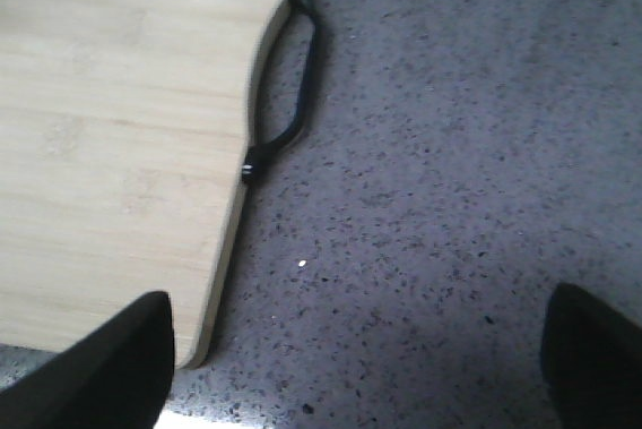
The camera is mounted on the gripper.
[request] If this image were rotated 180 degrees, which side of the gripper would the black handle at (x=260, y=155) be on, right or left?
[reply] Right.
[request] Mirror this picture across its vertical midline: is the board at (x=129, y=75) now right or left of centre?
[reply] Right.
